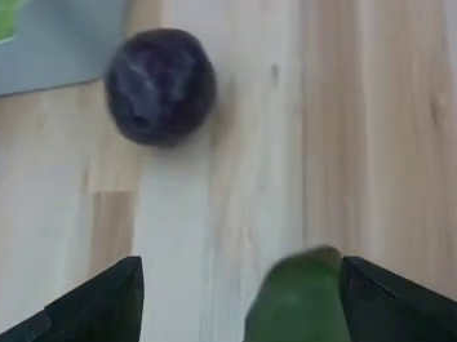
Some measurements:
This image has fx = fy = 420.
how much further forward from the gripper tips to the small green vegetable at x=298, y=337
0.041 m

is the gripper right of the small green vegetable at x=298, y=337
No

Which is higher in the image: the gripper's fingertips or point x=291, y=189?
Point x=291, y=189

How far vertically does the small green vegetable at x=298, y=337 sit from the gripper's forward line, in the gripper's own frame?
Down: 0.050 m

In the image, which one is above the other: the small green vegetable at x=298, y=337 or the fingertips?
The fingertips

